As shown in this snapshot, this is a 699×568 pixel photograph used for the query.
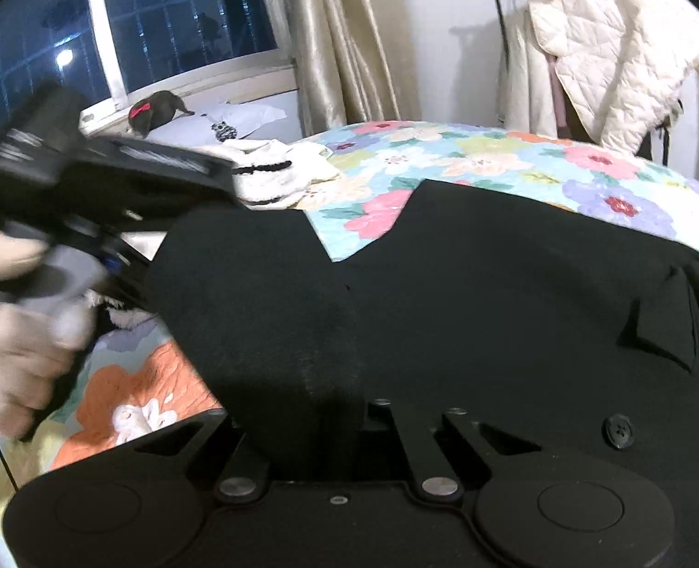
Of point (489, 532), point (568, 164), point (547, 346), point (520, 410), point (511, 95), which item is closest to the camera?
point (489, 532)

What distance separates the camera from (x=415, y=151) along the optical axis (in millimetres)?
571

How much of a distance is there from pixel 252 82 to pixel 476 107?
87.8cm

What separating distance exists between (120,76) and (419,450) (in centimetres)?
139.4

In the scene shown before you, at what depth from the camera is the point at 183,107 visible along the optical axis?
854 millimetres

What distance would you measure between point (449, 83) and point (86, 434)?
154.3 cm

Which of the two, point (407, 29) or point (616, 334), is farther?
point (407, 29)

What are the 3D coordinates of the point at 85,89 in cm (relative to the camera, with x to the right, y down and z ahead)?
(-93.2, -73.3, 80.4)

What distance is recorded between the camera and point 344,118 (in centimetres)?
108.8

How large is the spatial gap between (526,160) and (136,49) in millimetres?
1308

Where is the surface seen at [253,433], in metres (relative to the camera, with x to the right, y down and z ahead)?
(-0.019, 0.030, 0.063)

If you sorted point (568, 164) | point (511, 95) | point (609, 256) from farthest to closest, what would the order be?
1. point (511, 95)
2. point (568, 164)
3. point (609, 256)

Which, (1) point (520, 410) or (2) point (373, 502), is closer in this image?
(2) point (373, 502)

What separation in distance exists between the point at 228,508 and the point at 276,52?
1473 mm

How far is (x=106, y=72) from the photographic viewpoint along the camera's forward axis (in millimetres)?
816

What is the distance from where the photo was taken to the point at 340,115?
3.498ft

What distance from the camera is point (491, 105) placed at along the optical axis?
1149 millimetres

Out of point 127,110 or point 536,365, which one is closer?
point 536,365

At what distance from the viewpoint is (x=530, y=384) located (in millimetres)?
151

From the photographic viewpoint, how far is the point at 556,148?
0.490 m

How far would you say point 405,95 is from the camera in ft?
3.957

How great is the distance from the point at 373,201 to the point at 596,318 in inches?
11.59

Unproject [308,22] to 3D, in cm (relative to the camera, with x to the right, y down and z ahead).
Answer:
(-12.2, -85.7, 86.9)
